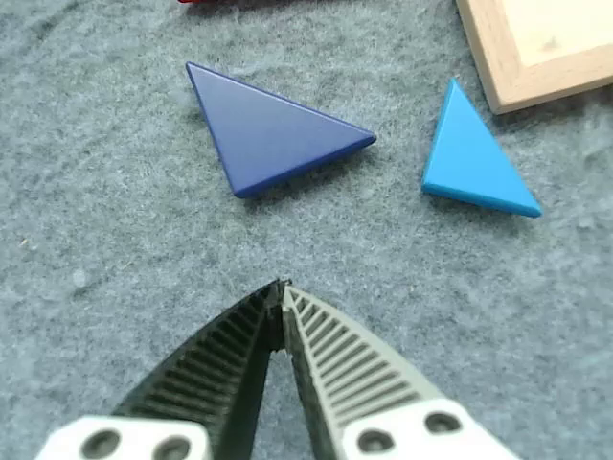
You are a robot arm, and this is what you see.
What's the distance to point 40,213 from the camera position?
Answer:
5.9 in
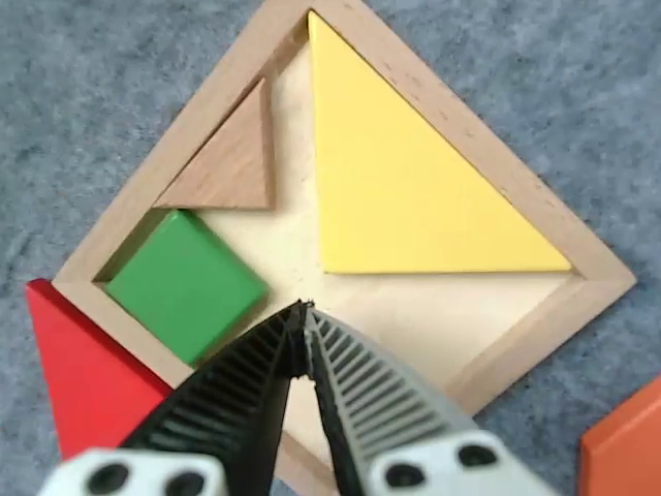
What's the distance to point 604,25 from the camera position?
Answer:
4.7 in
